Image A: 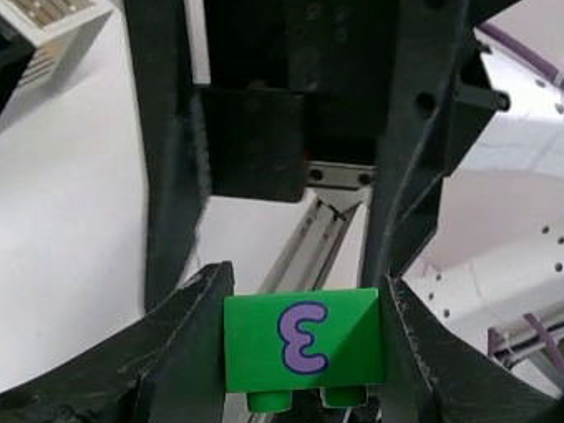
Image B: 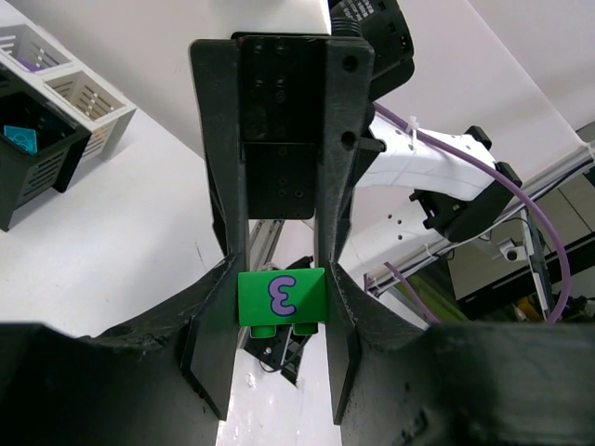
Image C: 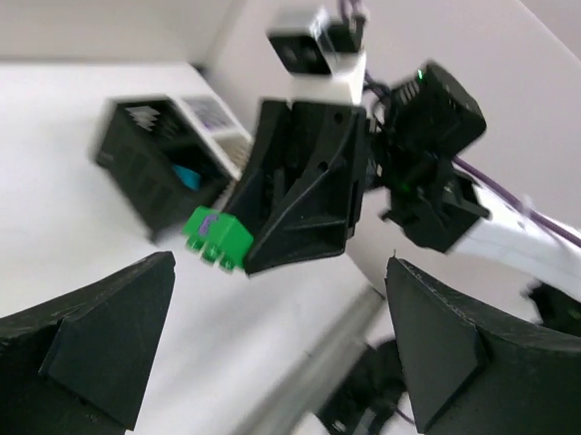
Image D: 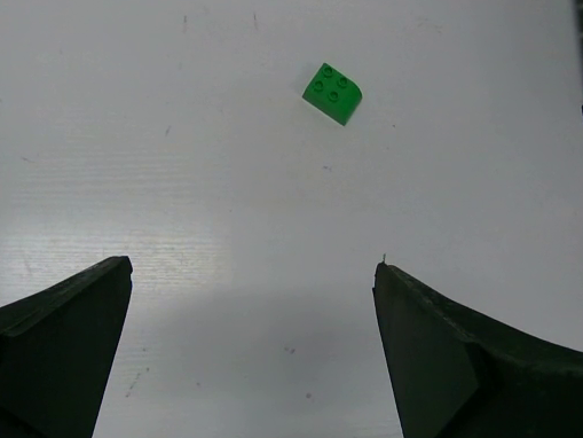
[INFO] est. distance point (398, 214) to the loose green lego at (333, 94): 121mm.
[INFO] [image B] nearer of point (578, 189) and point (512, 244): Point (512, 244).
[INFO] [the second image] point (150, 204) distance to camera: 640mm.
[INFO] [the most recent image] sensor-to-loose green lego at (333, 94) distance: 395mm.
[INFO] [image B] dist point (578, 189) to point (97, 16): 3635mm.
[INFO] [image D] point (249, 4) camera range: 414mm.
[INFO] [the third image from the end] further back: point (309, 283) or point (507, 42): Point (507, 42).
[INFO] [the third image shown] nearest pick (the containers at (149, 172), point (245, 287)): The containers at (149, 172).
